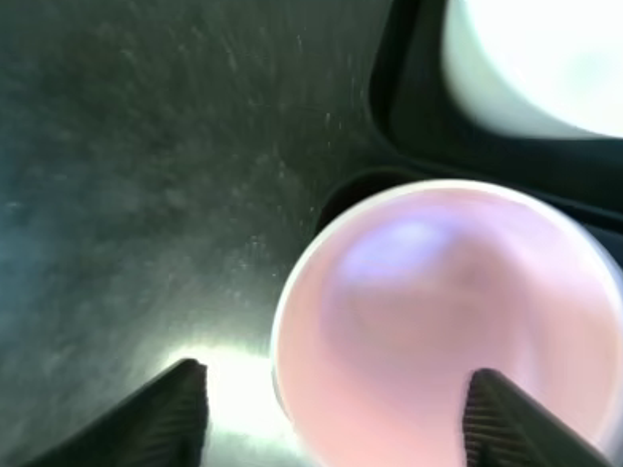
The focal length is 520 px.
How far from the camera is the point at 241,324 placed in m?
0.20

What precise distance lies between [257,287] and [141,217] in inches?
2.10

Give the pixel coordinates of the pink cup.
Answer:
(459, 341)

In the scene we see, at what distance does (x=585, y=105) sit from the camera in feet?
0.37

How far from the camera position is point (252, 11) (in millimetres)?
199

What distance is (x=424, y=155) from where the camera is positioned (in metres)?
0.20

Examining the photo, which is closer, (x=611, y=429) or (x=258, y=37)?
(x=611, y=429)

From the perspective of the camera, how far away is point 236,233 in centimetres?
20.1

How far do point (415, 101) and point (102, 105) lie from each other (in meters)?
0.12

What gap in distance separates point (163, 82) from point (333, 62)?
6.6 cm

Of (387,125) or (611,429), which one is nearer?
(611,429)

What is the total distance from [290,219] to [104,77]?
0.09 m

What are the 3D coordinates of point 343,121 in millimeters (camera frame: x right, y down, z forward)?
(12, -43, 198)

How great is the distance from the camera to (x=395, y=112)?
0.20 meters

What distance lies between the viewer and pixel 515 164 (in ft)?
0.65

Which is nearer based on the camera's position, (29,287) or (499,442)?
(499,442)

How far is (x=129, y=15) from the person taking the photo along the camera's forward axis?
201mm

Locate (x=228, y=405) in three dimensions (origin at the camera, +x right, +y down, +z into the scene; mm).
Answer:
(-32, 68, 202)
